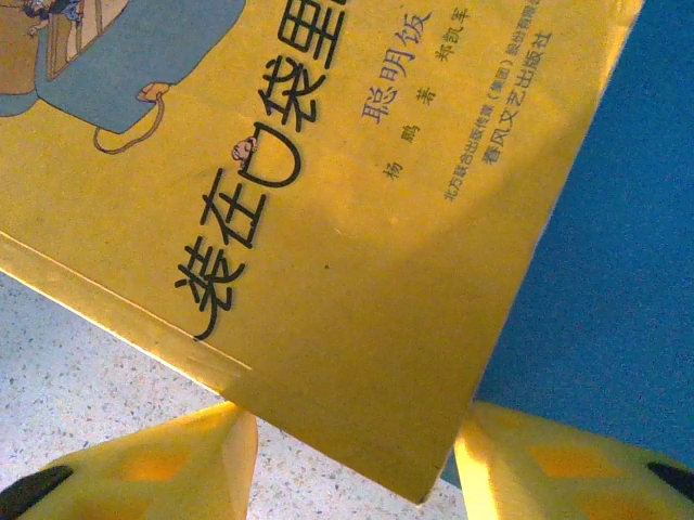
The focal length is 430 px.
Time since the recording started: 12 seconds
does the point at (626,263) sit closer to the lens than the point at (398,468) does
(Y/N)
N
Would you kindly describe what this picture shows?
A yellow book with Chinese writing on its cover is between two yellow gripper fingers, with a blue surface and a pale speckled surface behind it.
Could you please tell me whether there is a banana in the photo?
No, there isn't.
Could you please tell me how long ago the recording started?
12 seconds
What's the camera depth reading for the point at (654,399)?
Roughly 92 mm from the viewpoint.
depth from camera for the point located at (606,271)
That's 99 mm.
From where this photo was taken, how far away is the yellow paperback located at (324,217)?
Roughly 86 mm.
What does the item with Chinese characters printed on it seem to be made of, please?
Paper or card
